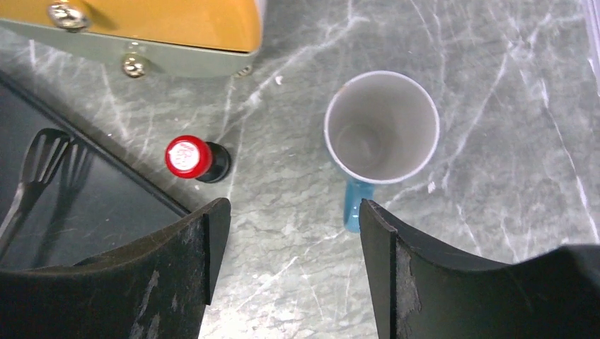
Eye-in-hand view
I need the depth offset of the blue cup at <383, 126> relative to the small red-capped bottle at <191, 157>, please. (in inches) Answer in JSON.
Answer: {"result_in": 2.4}
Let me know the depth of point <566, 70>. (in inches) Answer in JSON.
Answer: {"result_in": 12.9}
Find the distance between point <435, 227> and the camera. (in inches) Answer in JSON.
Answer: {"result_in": 12.4}
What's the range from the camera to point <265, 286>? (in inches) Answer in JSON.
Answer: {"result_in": 12.1}
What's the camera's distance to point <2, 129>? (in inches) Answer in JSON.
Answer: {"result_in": 12.5}
